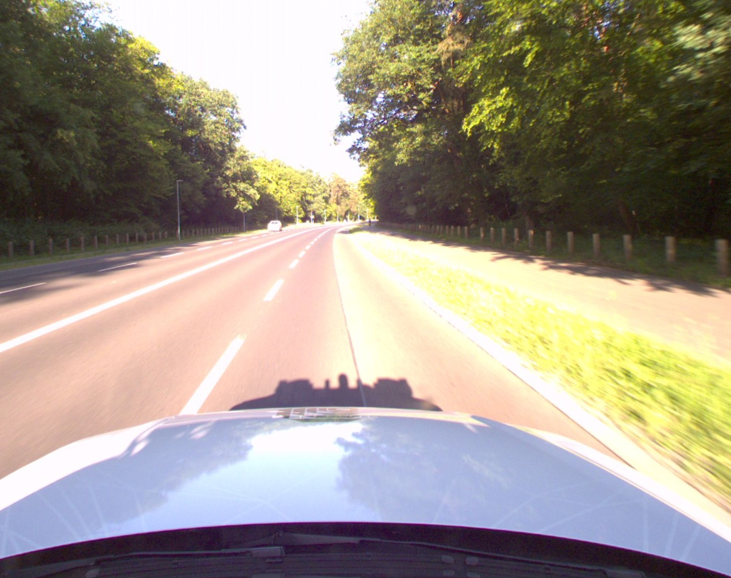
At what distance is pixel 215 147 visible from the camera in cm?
5546

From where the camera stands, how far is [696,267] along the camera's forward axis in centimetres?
1213

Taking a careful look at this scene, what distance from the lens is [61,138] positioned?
85.7 feet

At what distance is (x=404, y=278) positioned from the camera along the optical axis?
42.9ft

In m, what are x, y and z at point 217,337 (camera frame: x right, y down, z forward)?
(-1.98, 0.63, 6.59)

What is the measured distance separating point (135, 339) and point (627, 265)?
12444 mm

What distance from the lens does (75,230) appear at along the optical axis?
29.2 metres

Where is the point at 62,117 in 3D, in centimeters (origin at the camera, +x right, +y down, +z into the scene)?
(-1802, -989, 2686)

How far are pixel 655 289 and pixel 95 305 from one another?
1050 centimetres

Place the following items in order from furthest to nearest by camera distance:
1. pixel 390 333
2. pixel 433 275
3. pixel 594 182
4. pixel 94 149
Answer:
pixel 94 149, pixel 594 182, pixel 433 275, pixel 390 333

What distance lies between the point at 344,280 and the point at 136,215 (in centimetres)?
3404

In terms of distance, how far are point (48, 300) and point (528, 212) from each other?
2049 cm

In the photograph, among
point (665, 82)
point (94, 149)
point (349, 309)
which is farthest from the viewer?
point (94, 149)

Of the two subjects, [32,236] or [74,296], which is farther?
[32,236]

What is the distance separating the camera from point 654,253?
13.7 metres

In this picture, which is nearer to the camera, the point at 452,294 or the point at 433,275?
the point at 452,294

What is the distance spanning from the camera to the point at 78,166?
1113 inches

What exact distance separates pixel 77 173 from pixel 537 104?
24.7m

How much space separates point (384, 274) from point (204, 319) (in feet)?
22.6

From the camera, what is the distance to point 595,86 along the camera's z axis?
1475 centimetres

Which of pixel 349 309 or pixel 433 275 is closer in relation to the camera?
pixel 349 309

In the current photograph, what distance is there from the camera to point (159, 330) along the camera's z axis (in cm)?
689

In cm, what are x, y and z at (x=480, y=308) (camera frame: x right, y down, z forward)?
(177, 27, 834)
